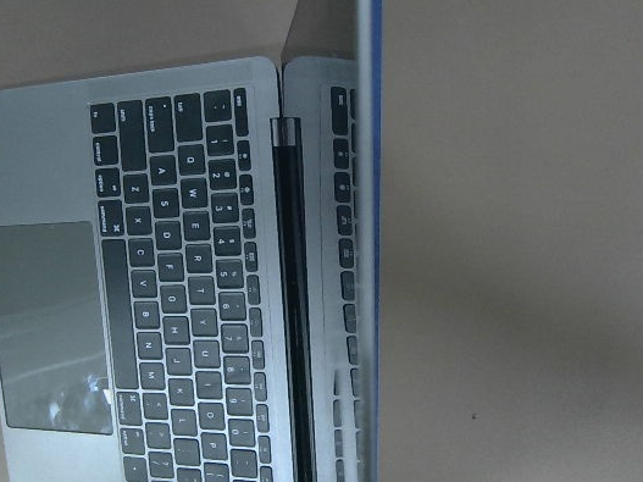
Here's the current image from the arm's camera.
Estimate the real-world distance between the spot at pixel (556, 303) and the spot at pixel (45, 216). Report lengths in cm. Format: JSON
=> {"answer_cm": 31.2}
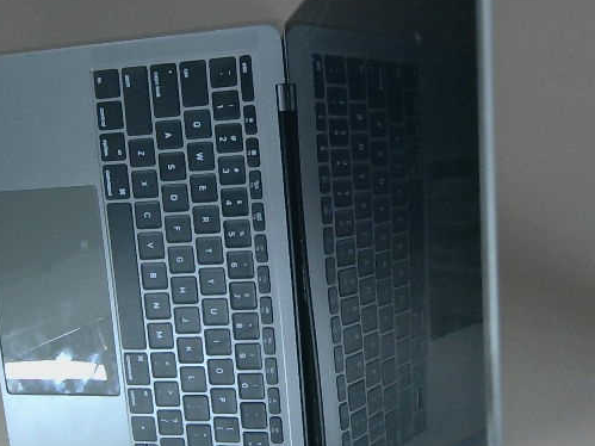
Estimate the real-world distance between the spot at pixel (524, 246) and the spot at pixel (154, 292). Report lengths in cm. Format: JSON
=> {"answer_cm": 22.5}
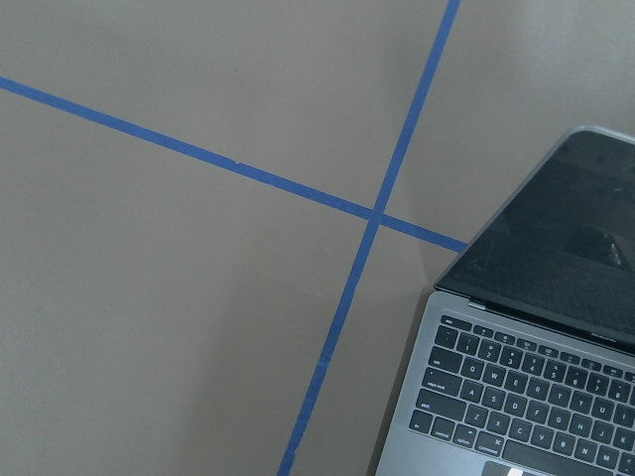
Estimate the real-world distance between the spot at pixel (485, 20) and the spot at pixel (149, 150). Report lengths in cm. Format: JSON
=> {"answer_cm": 32.3}
